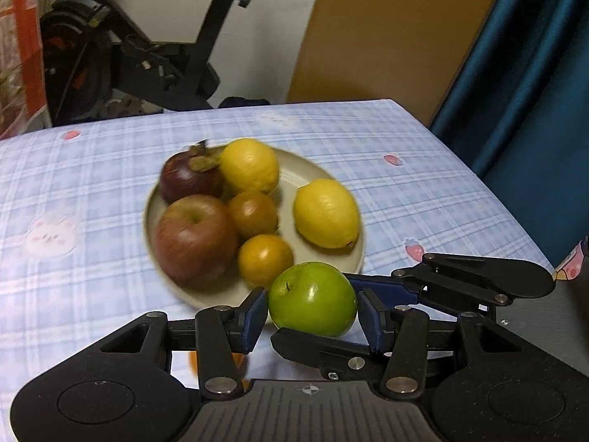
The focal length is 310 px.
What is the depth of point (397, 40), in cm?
47.2
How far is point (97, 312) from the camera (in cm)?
18.3
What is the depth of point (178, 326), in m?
0.095
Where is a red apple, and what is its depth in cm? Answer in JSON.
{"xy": [196, 240], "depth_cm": 18.8}
